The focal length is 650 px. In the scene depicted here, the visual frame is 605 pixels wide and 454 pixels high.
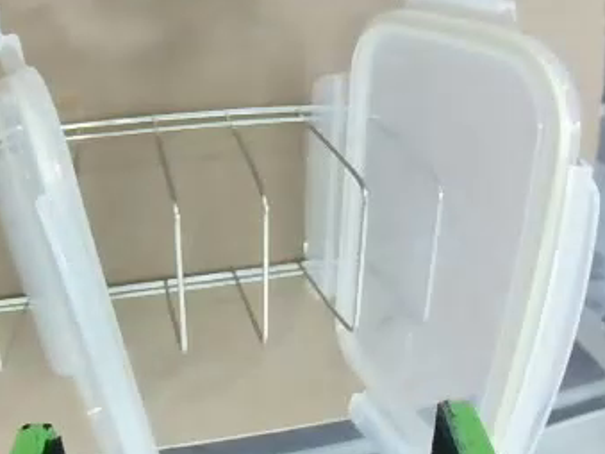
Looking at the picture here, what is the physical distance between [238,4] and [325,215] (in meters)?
0.118

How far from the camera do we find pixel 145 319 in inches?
13.89

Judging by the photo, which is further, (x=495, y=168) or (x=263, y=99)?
(x=263, y=99)

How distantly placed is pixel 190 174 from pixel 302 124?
63 millimetres

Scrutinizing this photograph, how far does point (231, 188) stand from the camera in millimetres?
339

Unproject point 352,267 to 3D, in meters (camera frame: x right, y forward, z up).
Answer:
(0.026, 0.342, -0.021)

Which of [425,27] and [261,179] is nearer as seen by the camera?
[425,27]

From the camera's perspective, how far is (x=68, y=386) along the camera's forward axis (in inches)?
14.03

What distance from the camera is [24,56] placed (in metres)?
0.282

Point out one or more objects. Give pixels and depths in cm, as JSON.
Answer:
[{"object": "lids", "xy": [470, 211], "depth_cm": 24.3}, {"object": "rack", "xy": [177, 272], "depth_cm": 34.2}]

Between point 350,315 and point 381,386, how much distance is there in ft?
0.150

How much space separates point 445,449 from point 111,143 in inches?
9.52

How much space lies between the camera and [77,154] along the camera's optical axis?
31.0 cm

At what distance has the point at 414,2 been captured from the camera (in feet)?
0.822

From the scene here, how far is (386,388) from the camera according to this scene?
0.314 metres

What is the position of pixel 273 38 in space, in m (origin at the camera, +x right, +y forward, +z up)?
(-0.013, 0.316, 0.094)

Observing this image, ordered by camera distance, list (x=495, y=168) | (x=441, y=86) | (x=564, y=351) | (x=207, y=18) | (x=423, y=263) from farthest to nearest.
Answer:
(x=207, y=18), (x=423, y=263), (x=441, y=86), (x=495, y=168), (x=564, y=351)

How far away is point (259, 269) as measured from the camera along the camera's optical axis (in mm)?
361
